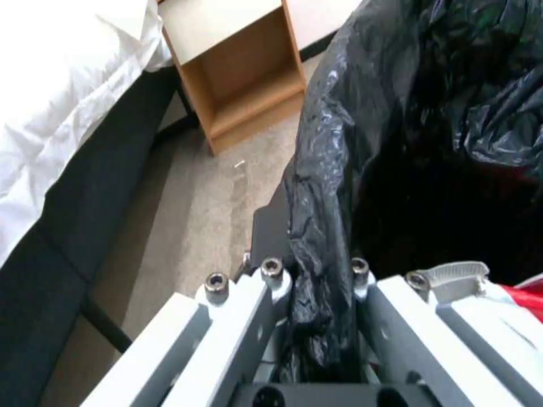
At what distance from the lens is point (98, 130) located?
60.3cm

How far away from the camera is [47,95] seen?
411 millimetres

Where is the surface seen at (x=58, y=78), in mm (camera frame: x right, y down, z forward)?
(-340, -151, 443)

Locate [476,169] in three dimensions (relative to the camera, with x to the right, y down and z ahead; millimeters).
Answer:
(138, -17, 184)

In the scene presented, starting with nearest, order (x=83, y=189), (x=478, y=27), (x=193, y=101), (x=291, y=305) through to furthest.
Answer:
(x=291, y=305) < (x=478, y=27) < (x=83, y=189) < (x=193, y=101)

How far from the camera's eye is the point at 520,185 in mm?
178

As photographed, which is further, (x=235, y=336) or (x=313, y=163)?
(x=313, y=163)

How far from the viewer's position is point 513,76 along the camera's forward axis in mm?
164

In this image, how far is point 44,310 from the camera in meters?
0.42

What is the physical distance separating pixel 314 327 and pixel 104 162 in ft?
2.15

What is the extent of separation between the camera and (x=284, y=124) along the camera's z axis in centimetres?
101.3

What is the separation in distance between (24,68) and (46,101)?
1.51 inches

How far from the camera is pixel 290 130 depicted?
38.06 inches

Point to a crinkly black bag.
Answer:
(396,141)

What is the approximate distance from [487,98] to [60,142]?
51.5 centimetres

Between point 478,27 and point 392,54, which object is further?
point 478,27

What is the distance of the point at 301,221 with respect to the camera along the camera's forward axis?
0.317 feet

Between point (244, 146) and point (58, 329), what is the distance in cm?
71.9
